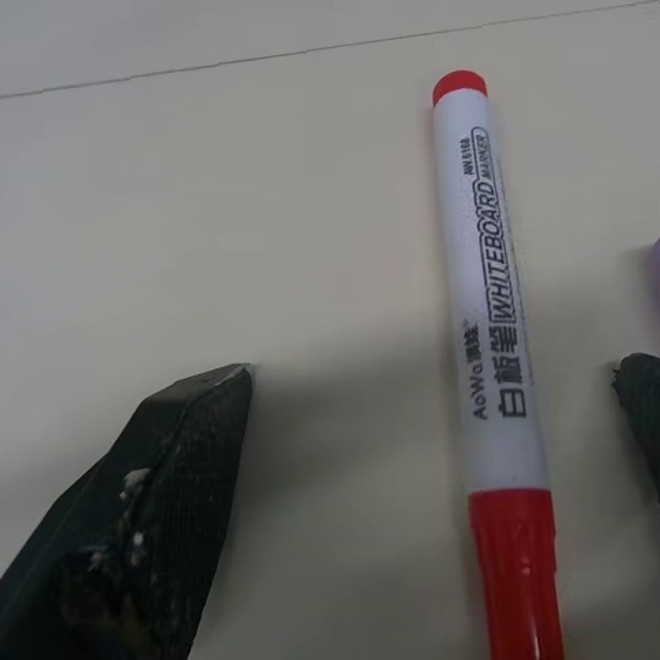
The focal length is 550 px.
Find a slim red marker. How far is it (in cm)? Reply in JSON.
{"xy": [509, 487], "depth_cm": 8.7}
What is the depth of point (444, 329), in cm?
11.7
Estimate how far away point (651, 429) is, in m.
0.088
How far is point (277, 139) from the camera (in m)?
0.144
